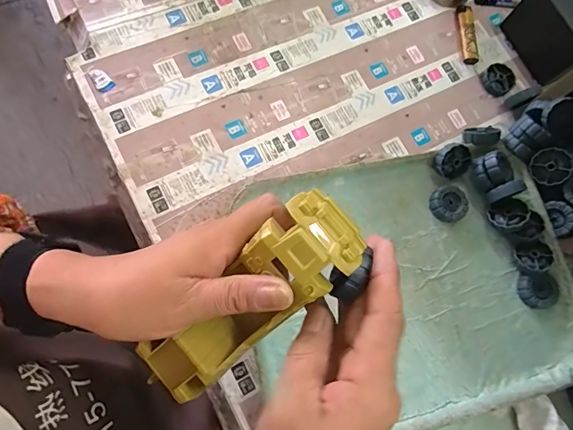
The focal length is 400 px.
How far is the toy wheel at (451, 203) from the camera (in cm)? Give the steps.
Endpoints: (428, 203), (468, 203)
Physical span: about 4.3 cm
Span in the image = 468 - 428 = 40 px
Depth = focal length * physical span / span in the image = 400 * 4.3 / 40 = 43.0 cm
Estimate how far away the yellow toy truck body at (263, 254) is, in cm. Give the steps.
Endpoints: (170, 394), (354, 223)
Physical span: about 16.0 cm
Span in the image = sqrt((354 - 170)^2 + (394 - 223)^2) = 251 px
Depth = focal length * physical span / span in the image = 400 * 16.0 / 251 = 25.5 cm
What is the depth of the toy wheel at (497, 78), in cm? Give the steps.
Endpoints: (485, 90), (510, 68)
Physical span: about 4.0 cm
Span in the image = sqrt((510 - 485)^2 + (90 - 68)^2) = 33 px
Depth = focal length * physical span / span in the image = 400 * 4.0 / 33 = 48.5 cm
